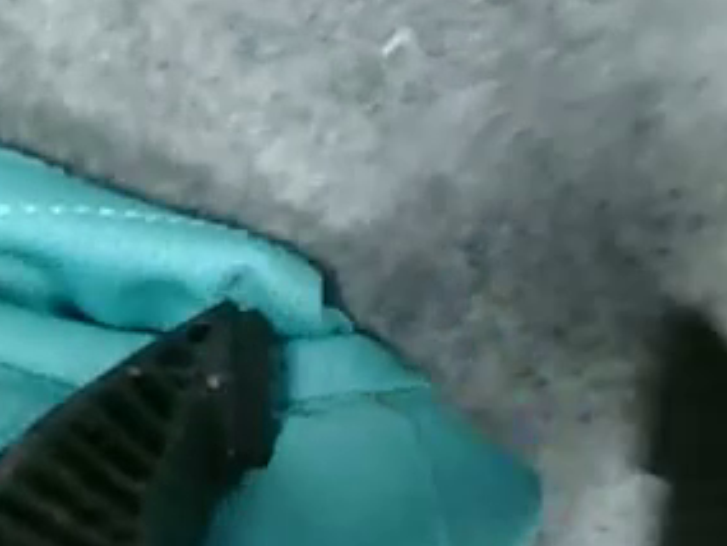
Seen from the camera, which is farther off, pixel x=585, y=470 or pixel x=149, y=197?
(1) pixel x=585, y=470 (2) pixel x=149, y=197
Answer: 1
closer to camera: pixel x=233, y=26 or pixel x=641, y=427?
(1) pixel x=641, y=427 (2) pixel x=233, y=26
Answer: 2
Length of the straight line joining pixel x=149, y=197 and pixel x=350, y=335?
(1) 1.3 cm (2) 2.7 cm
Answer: 2
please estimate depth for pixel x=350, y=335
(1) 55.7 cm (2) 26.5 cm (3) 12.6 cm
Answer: 3
